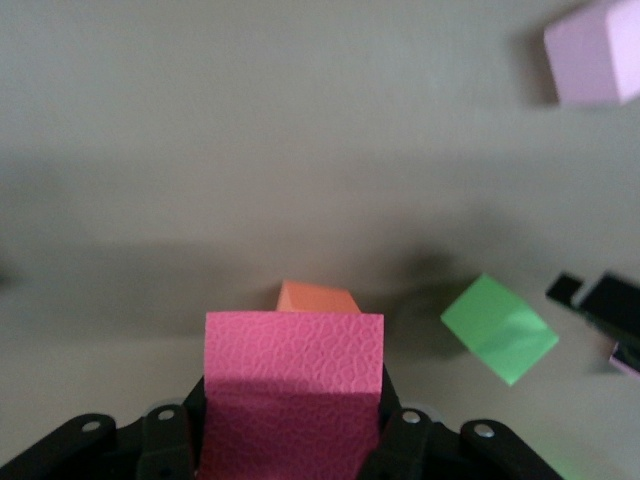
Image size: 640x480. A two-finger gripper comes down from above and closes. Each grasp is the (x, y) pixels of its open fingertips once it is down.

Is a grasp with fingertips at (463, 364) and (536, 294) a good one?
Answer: Yes

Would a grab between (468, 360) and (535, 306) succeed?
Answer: Yes

